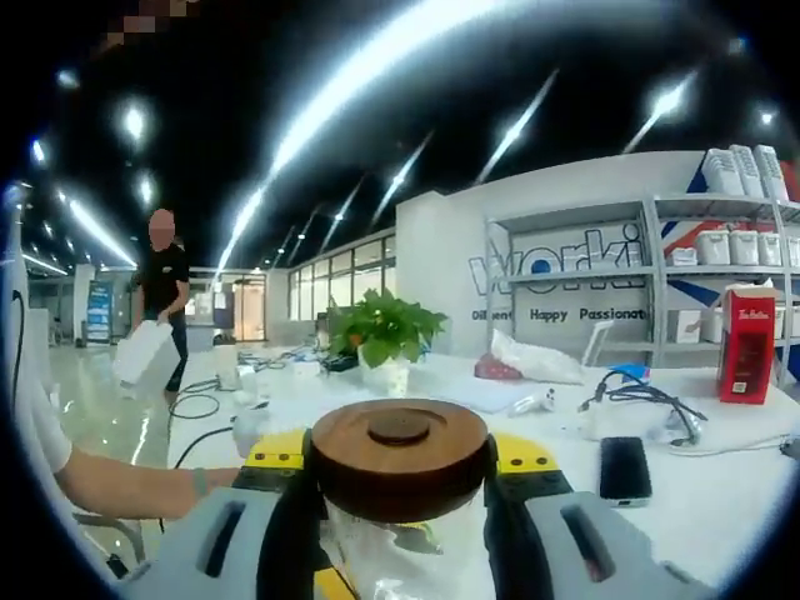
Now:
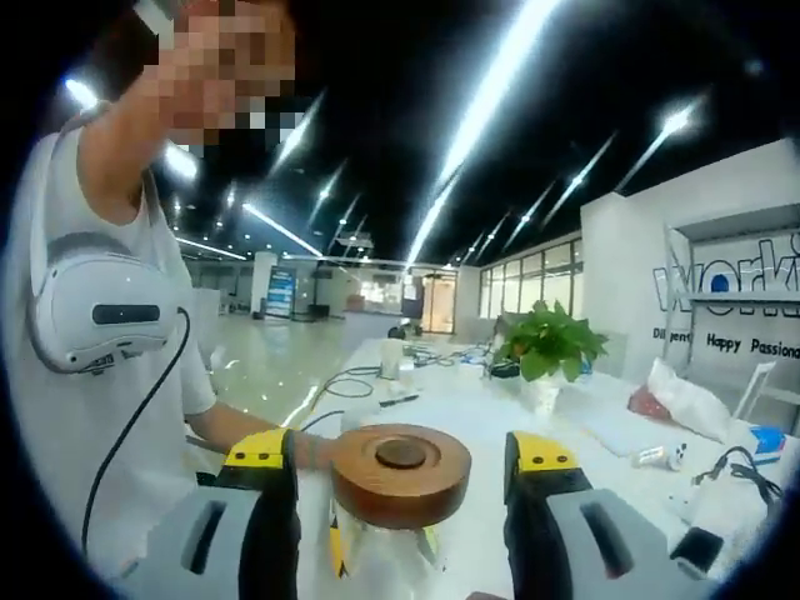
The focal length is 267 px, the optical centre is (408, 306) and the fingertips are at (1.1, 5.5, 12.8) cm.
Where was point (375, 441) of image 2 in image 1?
[364, 421]
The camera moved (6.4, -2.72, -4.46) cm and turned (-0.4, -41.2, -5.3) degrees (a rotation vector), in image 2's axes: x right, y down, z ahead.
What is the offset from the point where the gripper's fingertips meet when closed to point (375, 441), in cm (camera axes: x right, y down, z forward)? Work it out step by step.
In image 1: (364, 421)
Lens distortion: small
Without the rotation = (364, 421) rotated by (0.4, 41.2, 5.3) degrees = (560, 440)
Disparity in x = 560 − 375 = 185 px
Pixels from centre = 560 − 408 = 152 px
Depth = (focal length × move right − pixels from centre × move ahead) / disparity = (267 × 6.4 − 152 × (-4.46)) / 185 = (1708.8 − (-677.92)) / 185 = 2386.72 / 185 = 12.9 cm
Right of the camera ≈ -1.8 cm
Down from the camera ≈ 7.3 cm
From the fingertips = (right, down, depth) − fingertips = (-1.8, 7.3, 12.9) − (1.1, 5.5, 12.8) = (-2.9, 1.8, 0.1) cm
Between the fingers? maybe
